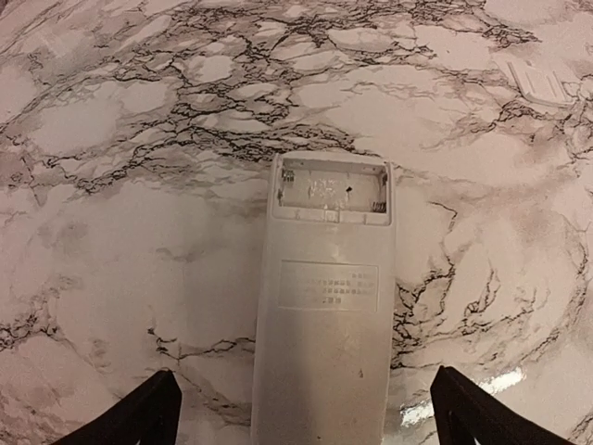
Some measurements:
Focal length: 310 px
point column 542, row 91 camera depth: 15.9cm.
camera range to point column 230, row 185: 14.5cm.
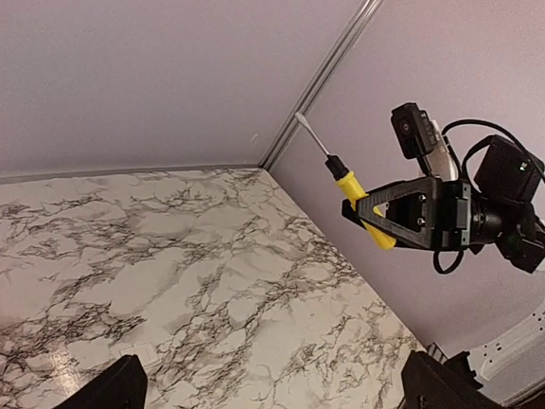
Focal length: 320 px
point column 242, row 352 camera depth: 45.8cm.
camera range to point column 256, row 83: 74.5cm.
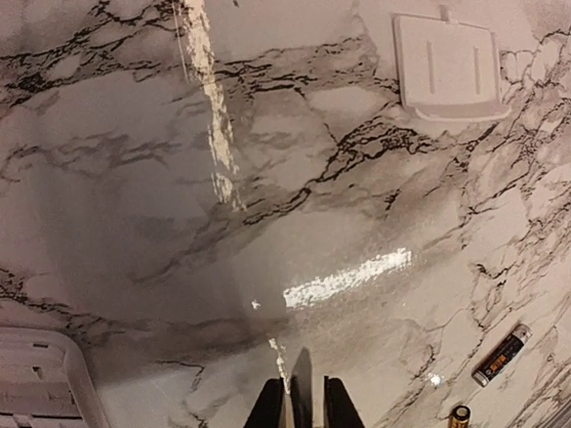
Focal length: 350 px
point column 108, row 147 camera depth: 8.0cm.
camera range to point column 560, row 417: 26.4cm.
